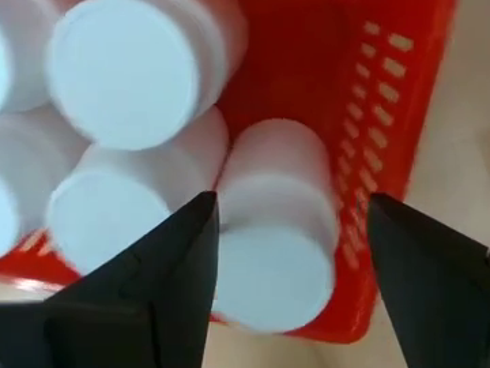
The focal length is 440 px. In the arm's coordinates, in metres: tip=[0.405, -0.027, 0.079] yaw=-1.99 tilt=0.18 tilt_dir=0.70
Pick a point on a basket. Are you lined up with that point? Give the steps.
Basket: at (349, 7)
Going straight down, the gripper lands at: (295, 211)
Gap right in the picture ≈ 0.013 m
Gap up in the picture ≈ 0.050 m
Picture right, in the arm's axes = (cos(yaw), sin(yaw)) = (cos(-1.99), sin(-1.99)) = (-0.407, -0.913)
Picture up, in the arm's axes = (-sin(yaw), cos(yaw)) = (0.913, -0.407)
Move = gap right × picture right + gap up × picture up = 0.013 × (-0.407, -0.913) + 0.050 × (0.913, -0.407) = (0.040, -0.032) m
Target = tip + move = (0.405, -0.027) + (0.040, -0.032) = (0.445, -0.059) m
Length of the move = √(0.040² + (-0.032)²) = 0.051 m
Lined up (within 0.02 m)? 0.051 ≥ 0.02, so no
